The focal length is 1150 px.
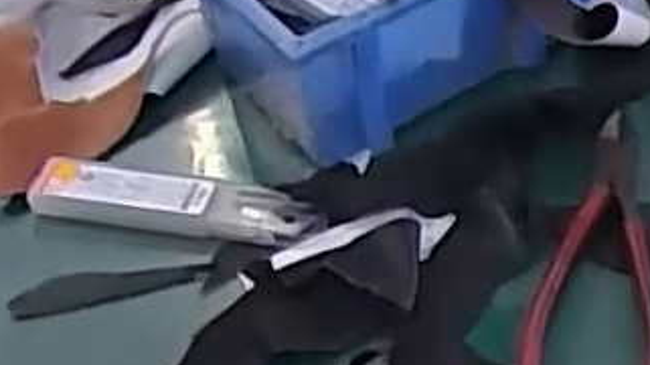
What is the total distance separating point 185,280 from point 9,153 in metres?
0.11

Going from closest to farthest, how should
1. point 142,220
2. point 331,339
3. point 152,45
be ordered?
point 331,339 < point 142,220 < point 152,45

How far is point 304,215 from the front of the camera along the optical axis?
0.48 m

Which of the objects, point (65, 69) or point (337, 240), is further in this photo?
point (65, 69)

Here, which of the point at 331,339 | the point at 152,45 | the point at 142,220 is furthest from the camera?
the point at 152,45

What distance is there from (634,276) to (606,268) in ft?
0.04

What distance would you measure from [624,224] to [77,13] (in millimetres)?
293

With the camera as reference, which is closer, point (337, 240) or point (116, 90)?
point (337, 240)

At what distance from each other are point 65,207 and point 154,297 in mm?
62

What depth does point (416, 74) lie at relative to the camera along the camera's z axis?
0.50m

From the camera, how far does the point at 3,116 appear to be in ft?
1.76

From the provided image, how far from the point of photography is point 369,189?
48.7 centimetres

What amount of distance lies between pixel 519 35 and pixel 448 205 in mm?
95

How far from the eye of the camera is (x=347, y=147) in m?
0.51

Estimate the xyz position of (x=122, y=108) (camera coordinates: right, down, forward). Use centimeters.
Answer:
(-9.3, -3.5, 54.7)

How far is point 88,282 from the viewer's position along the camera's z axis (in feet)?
1.58

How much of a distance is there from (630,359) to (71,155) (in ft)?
0.84

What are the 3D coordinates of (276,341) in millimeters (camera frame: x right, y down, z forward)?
(-18, 59, 442)

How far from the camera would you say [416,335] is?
432 millimetres

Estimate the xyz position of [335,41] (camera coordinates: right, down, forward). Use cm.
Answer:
(0.4, -5.5, 44.8)

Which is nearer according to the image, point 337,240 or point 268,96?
point 337,240

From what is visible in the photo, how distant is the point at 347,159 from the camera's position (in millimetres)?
505

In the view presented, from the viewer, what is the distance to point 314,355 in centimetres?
43.7
